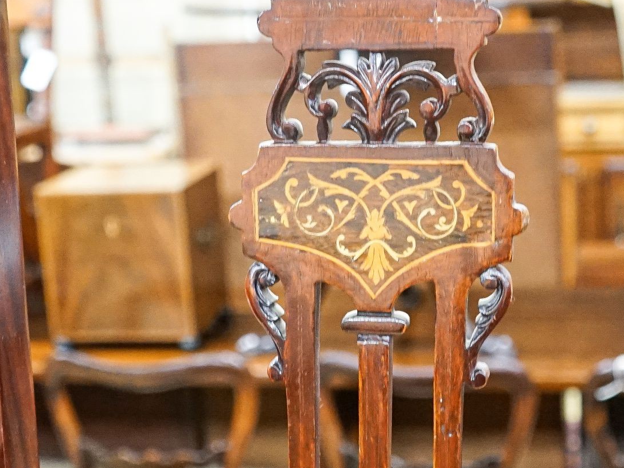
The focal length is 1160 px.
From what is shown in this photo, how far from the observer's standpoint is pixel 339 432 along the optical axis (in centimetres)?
161

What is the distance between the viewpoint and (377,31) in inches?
23.0

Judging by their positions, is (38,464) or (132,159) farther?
(132,159)

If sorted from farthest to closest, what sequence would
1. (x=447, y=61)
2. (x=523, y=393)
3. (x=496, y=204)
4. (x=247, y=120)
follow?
(x=247, y=120) > (x=447, y=61) > (x=523, y=393) > (x=496, y=204)

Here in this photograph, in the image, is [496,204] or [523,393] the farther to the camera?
[523,393]

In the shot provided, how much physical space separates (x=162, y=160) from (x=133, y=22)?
2.31 m

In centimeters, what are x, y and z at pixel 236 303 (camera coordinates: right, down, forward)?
(-15, 14, 233)

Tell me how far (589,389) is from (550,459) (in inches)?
25.6

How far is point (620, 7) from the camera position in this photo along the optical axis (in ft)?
5.45

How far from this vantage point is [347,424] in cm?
212

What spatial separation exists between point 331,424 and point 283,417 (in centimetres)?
64

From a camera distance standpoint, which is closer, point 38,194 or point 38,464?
point 38,464

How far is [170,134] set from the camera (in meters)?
2.73

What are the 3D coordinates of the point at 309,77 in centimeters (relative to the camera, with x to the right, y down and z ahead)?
(0, -8, 61)

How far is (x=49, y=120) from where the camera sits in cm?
239

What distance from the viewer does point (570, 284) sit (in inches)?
91.6

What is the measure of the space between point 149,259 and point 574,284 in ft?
2.93

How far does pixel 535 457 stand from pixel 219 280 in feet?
2.22

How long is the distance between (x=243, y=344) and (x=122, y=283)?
1.06 ft

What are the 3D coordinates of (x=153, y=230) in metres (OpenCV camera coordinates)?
(-0.27, -0.01, 1.99)

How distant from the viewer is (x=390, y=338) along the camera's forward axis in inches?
24.8

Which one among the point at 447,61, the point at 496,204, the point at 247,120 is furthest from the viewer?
the point at 247,120

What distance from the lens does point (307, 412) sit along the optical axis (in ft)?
2.10
